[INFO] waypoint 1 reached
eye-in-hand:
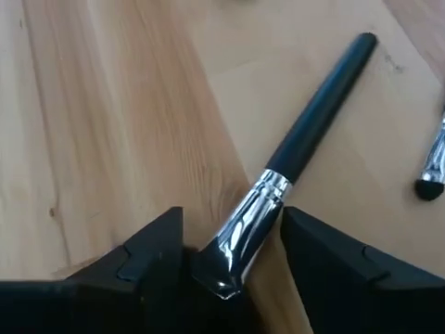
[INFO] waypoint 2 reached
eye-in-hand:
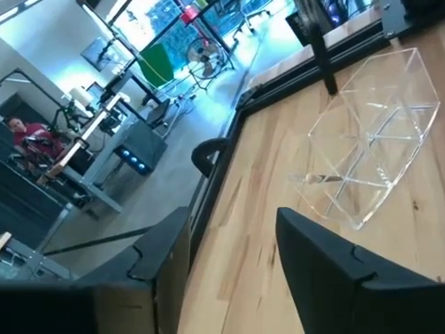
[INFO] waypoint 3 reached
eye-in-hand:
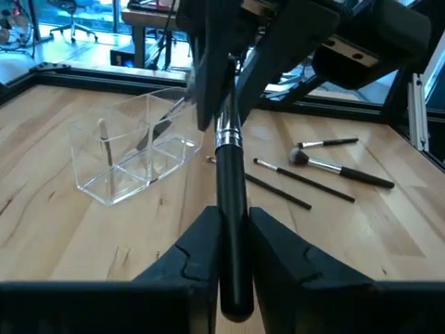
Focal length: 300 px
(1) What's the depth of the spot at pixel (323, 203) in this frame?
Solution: Somewhere near 0.374m.
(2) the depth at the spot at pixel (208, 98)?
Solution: The depth is 0.150m.
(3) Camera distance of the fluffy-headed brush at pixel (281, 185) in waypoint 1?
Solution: The camera is 0.100m from the fluffy-headed brush at pixel (281, 185) in waypoint 1.
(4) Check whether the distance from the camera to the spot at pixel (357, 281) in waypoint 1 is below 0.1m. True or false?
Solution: True
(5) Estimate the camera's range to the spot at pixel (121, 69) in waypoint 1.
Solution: The depth is 0.121m.
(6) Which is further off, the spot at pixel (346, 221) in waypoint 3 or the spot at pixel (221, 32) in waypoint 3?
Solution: The spot at pixel (346, 221) in waypoint 3, I'd say.
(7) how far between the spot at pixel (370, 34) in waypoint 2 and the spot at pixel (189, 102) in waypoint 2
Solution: approx 4.066m
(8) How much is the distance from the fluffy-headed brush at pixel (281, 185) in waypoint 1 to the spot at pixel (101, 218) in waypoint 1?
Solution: The distance is about 0.064m.
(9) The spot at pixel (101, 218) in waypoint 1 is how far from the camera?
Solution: It's 0.105m away.
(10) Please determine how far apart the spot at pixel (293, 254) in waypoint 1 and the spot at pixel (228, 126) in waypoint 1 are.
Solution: Roughly 0.050m in a straight line.
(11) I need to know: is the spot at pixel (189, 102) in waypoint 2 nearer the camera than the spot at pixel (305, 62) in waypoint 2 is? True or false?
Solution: False
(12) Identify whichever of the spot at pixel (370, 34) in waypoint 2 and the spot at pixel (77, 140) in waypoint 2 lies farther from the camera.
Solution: That's the spot at pixel (77, 140) in waypoint 2.
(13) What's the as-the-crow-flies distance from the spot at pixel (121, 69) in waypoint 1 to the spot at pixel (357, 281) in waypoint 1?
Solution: I get 0.110m.
